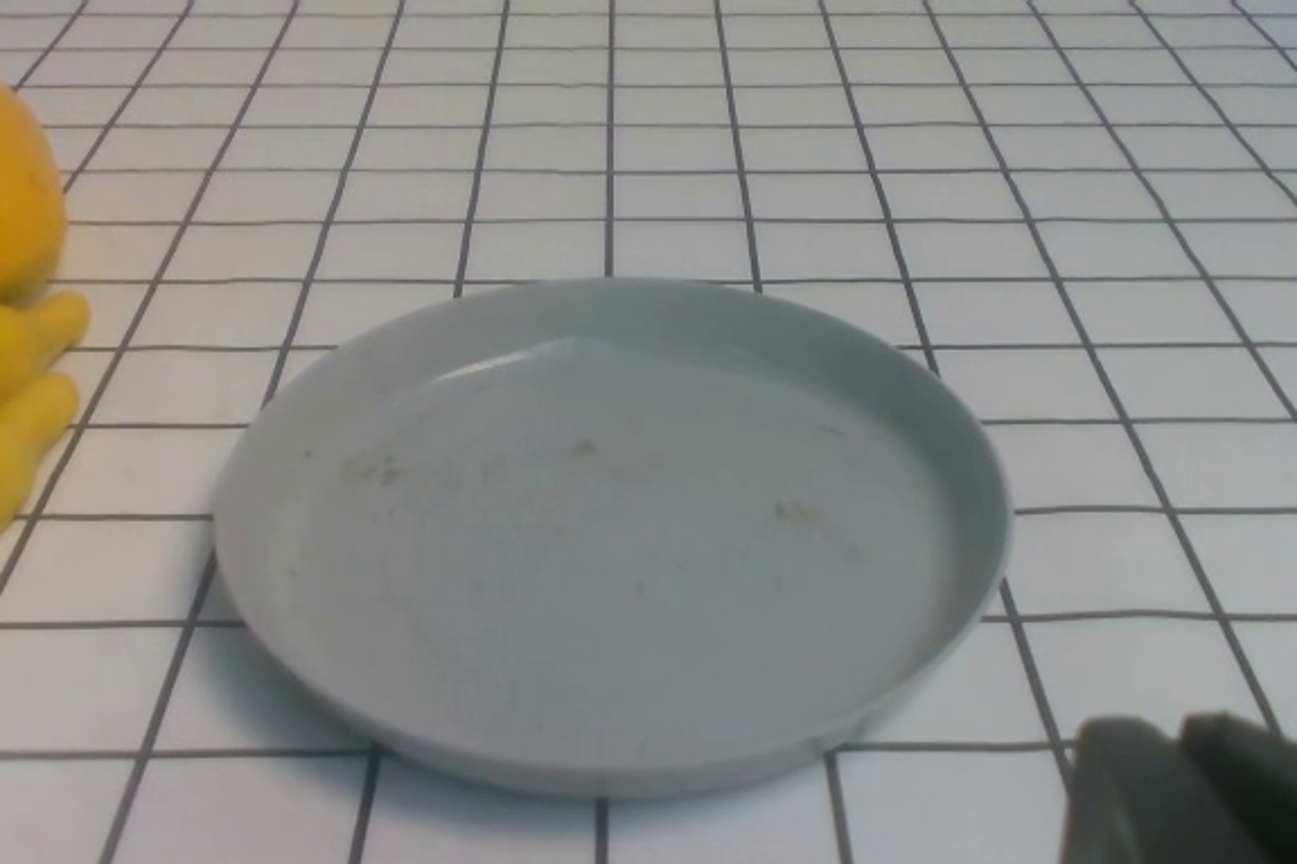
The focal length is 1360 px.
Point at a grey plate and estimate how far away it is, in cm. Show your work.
Pixel: (621, 519)
Opposite edges: (217, 539), (1009, 539)
Span in the image = 1009 - 217 = 792 px
Real span ≈ 19.0 cm
Distance from the camera = focal length · real span / span in the image = 1360 · 19.0 / 792 = 32.6 cm
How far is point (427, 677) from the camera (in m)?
0.314
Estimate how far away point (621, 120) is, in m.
0.553
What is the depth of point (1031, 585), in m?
0.345
